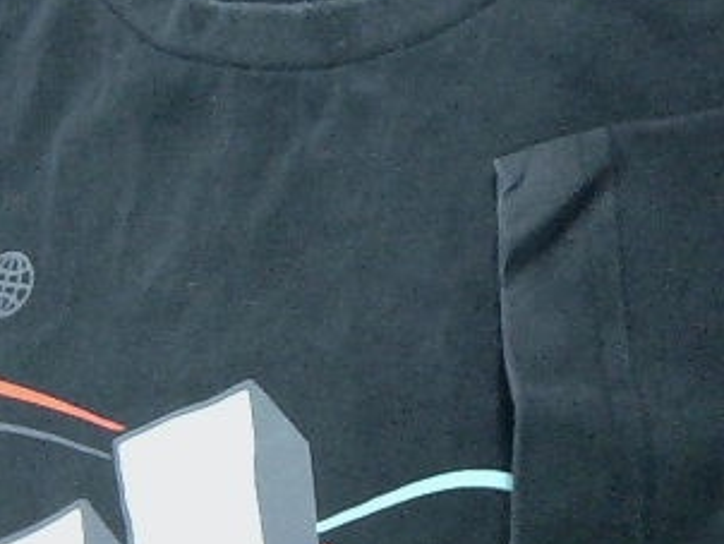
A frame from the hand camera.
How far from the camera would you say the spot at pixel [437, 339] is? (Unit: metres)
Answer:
About 0.237 m.
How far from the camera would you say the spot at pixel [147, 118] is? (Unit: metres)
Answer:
About 0.290 m.
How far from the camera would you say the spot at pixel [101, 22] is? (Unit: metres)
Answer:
About 0.306 m.
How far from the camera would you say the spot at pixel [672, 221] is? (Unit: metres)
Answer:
About 0.218 m.
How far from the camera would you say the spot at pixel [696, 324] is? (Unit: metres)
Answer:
About 0.209 m.
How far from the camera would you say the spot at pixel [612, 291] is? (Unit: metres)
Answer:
About 0.219 m.
